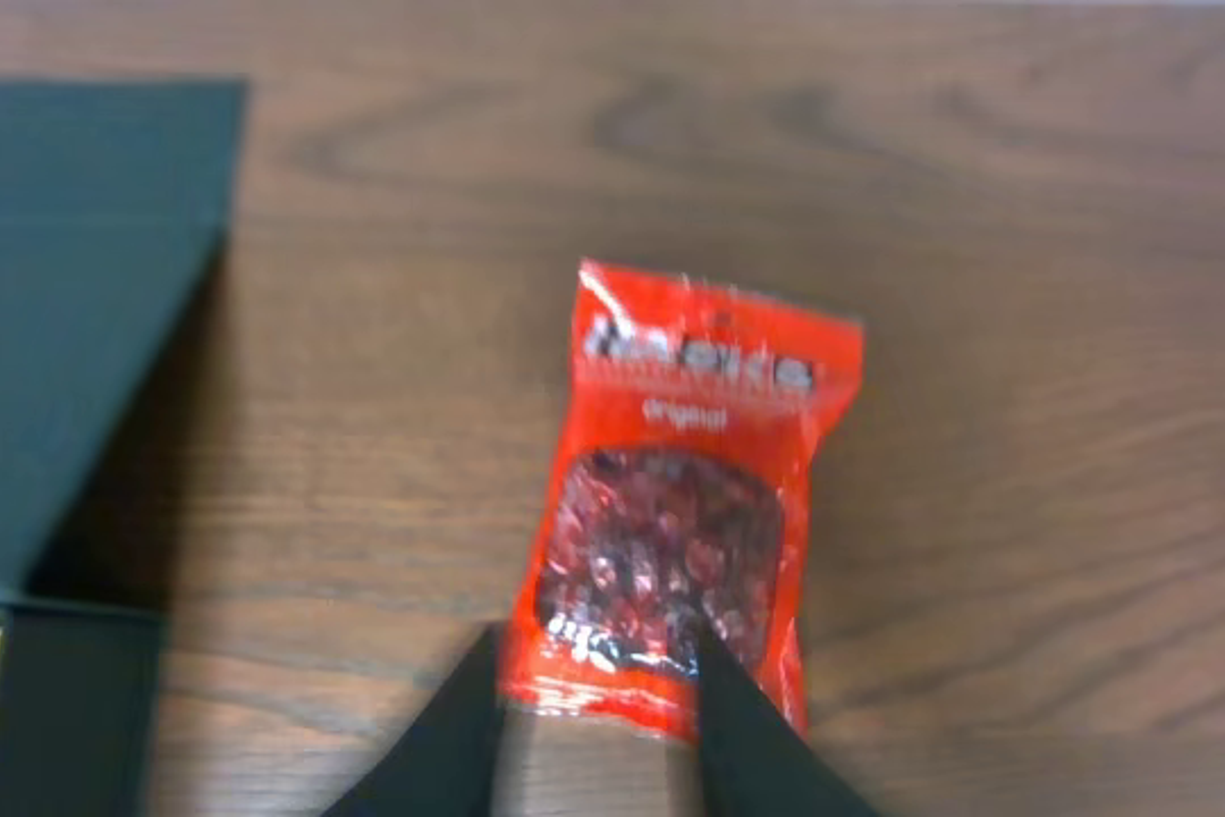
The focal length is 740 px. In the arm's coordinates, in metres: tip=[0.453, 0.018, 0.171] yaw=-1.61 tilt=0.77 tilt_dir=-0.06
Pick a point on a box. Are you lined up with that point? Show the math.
Box: at (53, 182)
Going straight down, the gripper lands at: (581, 671)
Error right in the image ≈ -0.238 m
Error up in the image ≈ 0.203 m
Image right, in the arm's axes = (cos(yaw), sin(yaw)) = (cos(-1.61), sin(-1.61)) = (-0.039, -0.999)
Image up, in the arm's axes = (-sin(yaw), cos(yaw)) = (0.999, -0.039)
Move = error right × image right + error up × image up = -0.238 × (-0.039, -0.999) + 0.203 × (0.999, -0.039) = (0.212, 0.230) m
Target = tip + move = (0.453, 0.018) + (0.212, 0.230) = (0.665, 0.248) m
Length of the move = √(0.212² + 0.230²) = 0.313 m
Lined up (within 0.02 m)? 0.313 ≥ 0.02, so no
